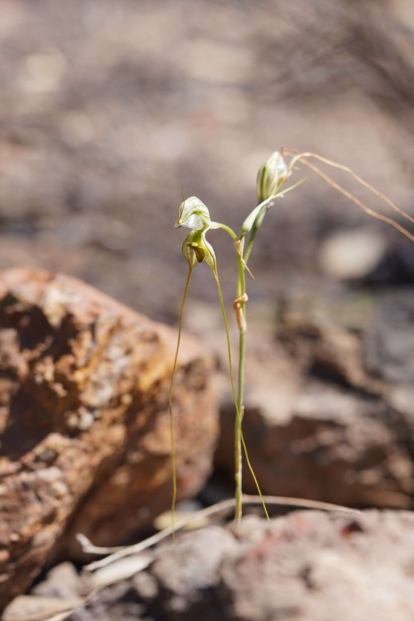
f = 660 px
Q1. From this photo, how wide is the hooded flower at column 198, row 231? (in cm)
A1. 0.8 centimetres

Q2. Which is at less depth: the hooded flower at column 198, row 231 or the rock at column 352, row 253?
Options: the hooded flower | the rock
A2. the hooded flower

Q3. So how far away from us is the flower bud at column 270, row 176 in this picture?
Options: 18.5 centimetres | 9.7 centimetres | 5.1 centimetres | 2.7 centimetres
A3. 18.5 centimetres

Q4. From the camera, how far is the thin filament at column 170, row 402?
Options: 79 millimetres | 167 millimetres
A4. 167 millimetres

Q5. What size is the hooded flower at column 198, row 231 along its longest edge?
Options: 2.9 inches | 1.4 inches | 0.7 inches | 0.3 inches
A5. 0.7 inches

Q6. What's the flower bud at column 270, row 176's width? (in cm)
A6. 0.8 centimetres

